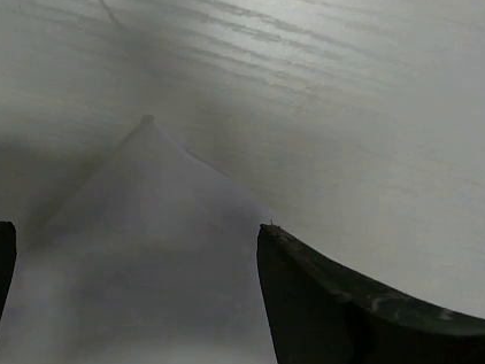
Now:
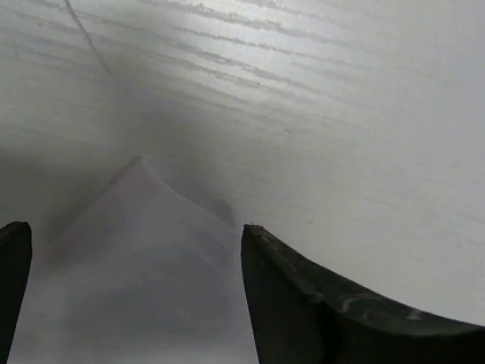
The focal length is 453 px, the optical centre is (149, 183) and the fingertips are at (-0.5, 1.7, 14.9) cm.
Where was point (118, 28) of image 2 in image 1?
out of view
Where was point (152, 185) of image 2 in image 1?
[164, 147]
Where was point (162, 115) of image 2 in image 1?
[175, 72]
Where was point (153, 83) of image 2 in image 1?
[164, 37]
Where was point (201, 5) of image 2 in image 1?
out of view
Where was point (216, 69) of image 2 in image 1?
[233, 21]
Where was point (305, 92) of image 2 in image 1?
[329, 46]
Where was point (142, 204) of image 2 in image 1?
[154, 169]
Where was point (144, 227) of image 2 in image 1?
[156, 195]
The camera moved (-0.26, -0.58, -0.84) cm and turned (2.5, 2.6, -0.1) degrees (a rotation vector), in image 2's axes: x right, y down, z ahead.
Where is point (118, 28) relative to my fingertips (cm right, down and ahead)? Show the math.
In image 1: out of view, so can't triangulate
Depth by eye ≈ 14.3 cm
Right of the camera = (x − centre x) × depth ÷ focal length = (118 − 149) × 14.3 ÷ 453 = -1.0 cm
Down from the camera = (y − centre y) × depth ÷ focal length = (28 − 183) × 14.3 ÷ 453 = -4.9 cm
From the fingertips = (right, down, depth) − fingertips = (-1.0, -4.9, 14.3) − (-0.5, 1.7, 14.9) = (-0.5, -6.6, -0.6) cm
If I closed now, would that point be between the fingertips? no
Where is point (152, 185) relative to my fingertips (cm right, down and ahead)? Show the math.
In image 1: (164, 147)
Lens distortion: small
With the camera's turn undone = (164, 147) rotated by (-2.5, -2.6, 0.1) degrees = (143, 167)
Disparity in y = 167 − 185 = -18 px
Pixels from centre = 167 − 183 = -16 px
Depth = (focal length × move down − pixels from centre × move ahead) ÷ disparity = (453 × (-0.58) − (-16) × (-0.84)) ÷ (-18) = (-262.74 − 13.44) ÷ (-18) = -276.18 ÷ (-18) = 15.3 cm
Right of the camera = (x − centre x) × depth ÷ focal length = (152 − 149) × 15.3 ÷ 453 = 0.1 cm
Down from the camera = (y − centre y) × depth ÷ focal length = (185 − 183) × 15.3 ÷ 453 = 0.1 cm
From the fingertips = (right, down, depth) − fingertips = (0.1, 0.1, 15.3) − (-0.5, 1.7, 14.9) = (0.6, -1.6, 0.4) cm
If I closed now, would that point be between the fingertips? maybe
